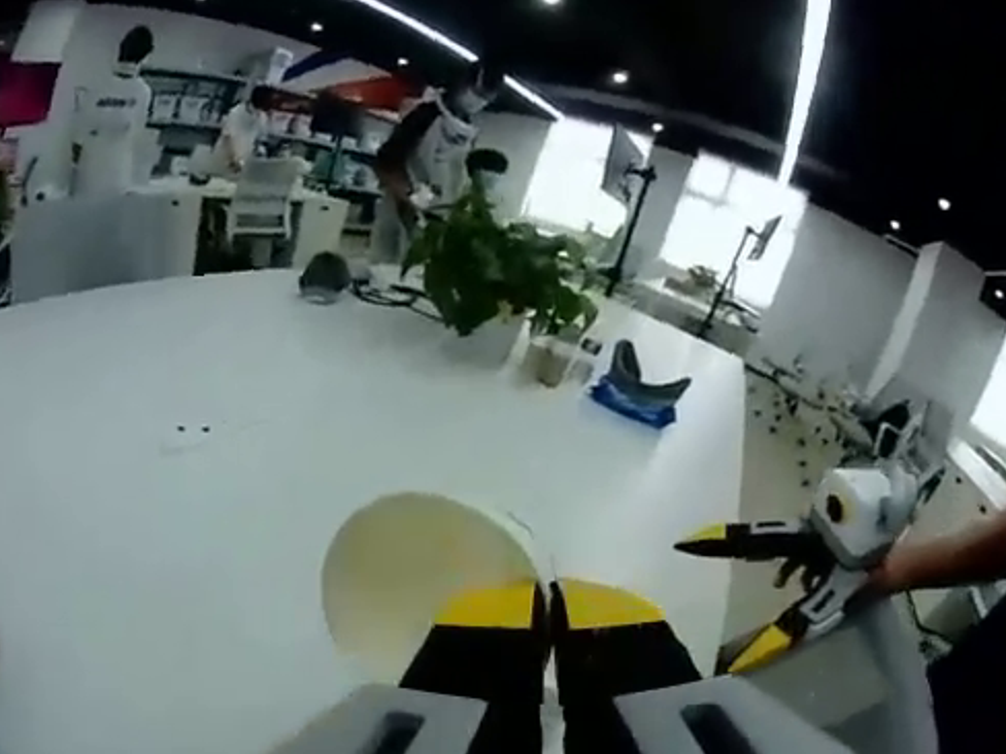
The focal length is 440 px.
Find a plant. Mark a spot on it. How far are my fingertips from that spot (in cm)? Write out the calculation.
Where the fingertips would meet: at (535, 542), depth ≈ 12.4 cm
Plant: at (489, 270), depth ≈ 73.2 cm
Forward = object depth − fingertip depth = 73.2 − 12.4 = 60.8 cm
Right of the fingertips ≈ -9.1 cm
Down from the fingertips ≈ -22.8 cm
Total distance = √(forward² + right² + down²) = √(60.8² + (-9.1)² + (-22.8)²) = 65.6 cm
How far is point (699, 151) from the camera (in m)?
4.91
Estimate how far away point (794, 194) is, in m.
4.47
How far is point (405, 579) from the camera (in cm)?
11.9
